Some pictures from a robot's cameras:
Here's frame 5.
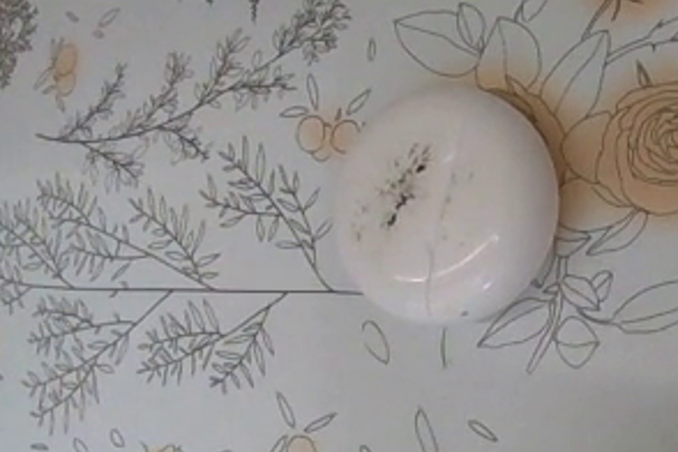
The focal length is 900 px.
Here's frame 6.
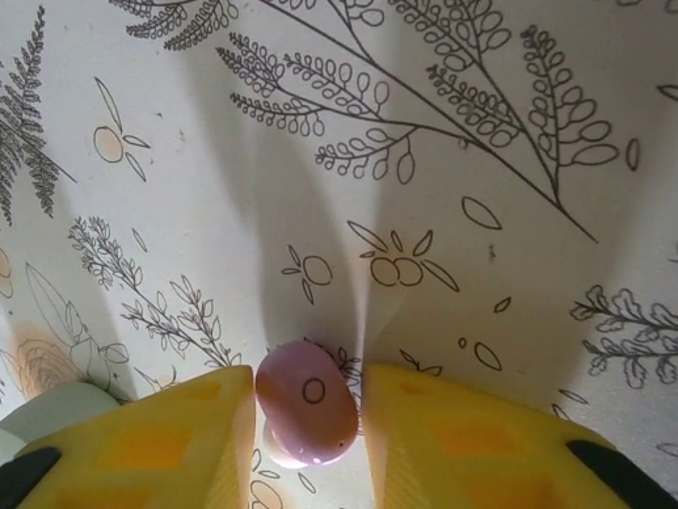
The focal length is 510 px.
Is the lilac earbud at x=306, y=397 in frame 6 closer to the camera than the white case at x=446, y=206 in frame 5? Yes.
